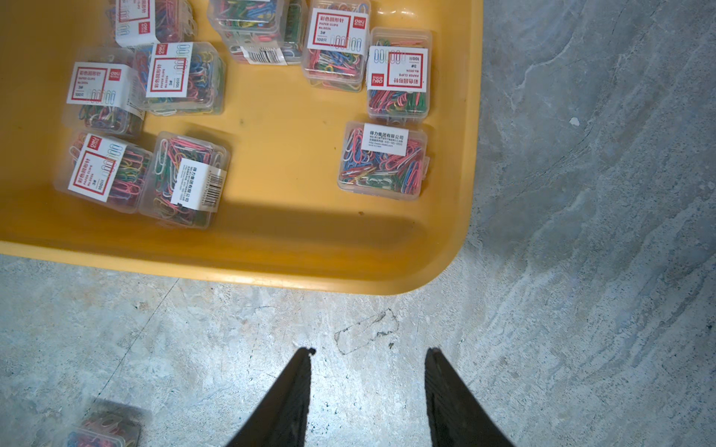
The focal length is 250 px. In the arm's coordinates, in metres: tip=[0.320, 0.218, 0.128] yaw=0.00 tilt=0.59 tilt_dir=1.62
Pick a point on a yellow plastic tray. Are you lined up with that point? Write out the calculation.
Yellow plastic tray: at (294, 233)
Going straight down, the gripper lands at: (370, 303)
Gap right in the picture ~ -0.068 m
Gap up in the picture ~ 0.056 m
Picture right, in the arm's axes = (cos(yaw), sin(yaw)) = (cos(0.00), sin(0.00)) = (1.000, 0.000)
Picture up, in the arm's axes = (-sin(yaw), cos(yaw)) = (0.000, 1.000)
Move = gap right * picture right + gap up * picture up = -0.068 * (1.000, 0.000) + 0.056 * (0.000, 1.000) = (-0.068, 0.056) m
Target = tip + move = (0.320, 0.218) + (-0.068, 0.056) = (0.252, 0.274) m
Length of the move = sqrt((-0.068)**2 + 0.056**2) = 0.088 m
Lined up (within 0.02 m)? 0.088 >= 0.02, so no
